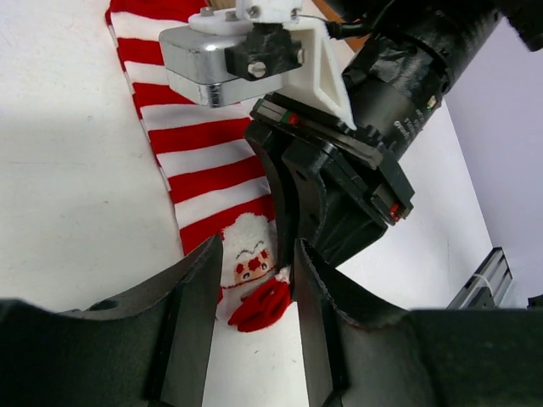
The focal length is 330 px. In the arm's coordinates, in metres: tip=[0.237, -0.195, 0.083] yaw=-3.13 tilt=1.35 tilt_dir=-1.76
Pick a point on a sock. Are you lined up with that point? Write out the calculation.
Sock: pixel (212, 171)
Where the gripper would land, going straight down: (179, 268)
Gap right in the picture ≈ 0.010 m
Gap up in the picture ≈ 0.064 m
Picture right, in the arm's axes = (cos(yaw), sin(yaw)) = (cos(-3.13), sin(-3.13)) = (-1.000, -0.012)
Picture up, in the arm's axes = (-sin(yaw), cos(yaw)) = (0.012, -1.000)
Move = gap right × picture right + gap up × picture up = 0.010 × (-1.000, -0.012) + 0.064 × (0.012, -1.000) = (-0.009, -0.064) m
Target = tip + move = (0.237, -0.195) + (-0.009, -0.064) = (0.228, -0.259) m
Distance to move = √((-0.009)² + (-0.064)²) = 0.065 m
Lined up (within 0.02 m)? 0.065 ≥ 0.02, so no
